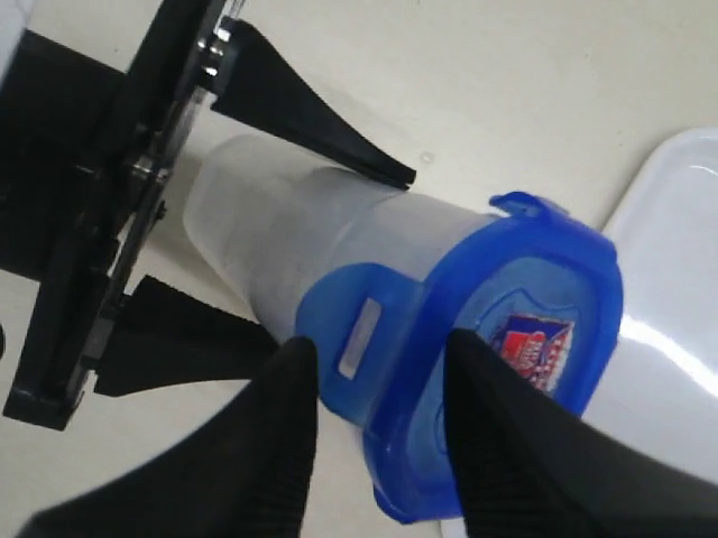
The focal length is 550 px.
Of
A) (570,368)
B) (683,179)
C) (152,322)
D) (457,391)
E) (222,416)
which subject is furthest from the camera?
(683,179)

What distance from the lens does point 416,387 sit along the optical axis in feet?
0.382

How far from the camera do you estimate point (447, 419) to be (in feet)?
0.374

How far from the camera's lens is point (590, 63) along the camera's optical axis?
0.293 m

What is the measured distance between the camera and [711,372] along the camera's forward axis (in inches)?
11.28

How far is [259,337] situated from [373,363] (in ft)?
0.242

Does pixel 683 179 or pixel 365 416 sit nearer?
pixel 365 416

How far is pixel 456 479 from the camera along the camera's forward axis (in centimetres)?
10.9

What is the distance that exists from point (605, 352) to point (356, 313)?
0.218 feet

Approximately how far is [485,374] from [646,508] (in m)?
0.041

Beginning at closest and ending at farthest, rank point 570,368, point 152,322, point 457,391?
point 457,391 → point 570,368 → point 152,322

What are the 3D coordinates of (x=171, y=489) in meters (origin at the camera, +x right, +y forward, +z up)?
(-0.021, 0.062, -0.027)

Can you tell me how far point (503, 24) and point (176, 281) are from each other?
8.95 inches

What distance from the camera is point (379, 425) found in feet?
0.385

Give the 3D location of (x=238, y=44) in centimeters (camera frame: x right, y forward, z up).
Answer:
(-3.2, 14.8, 5.4)

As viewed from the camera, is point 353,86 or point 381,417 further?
point 353,86

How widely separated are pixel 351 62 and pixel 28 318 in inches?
9.21

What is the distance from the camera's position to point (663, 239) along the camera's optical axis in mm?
288

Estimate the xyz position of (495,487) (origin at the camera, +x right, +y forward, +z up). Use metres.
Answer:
(0.020, 0.081, -0.035)

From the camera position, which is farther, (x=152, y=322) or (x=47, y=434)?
(x=47, y=434)

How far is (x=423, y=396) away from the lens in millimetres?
118

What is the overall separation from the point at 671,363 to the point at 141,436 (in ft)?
0.949

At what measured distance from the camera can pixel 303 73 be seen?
1.003 feet
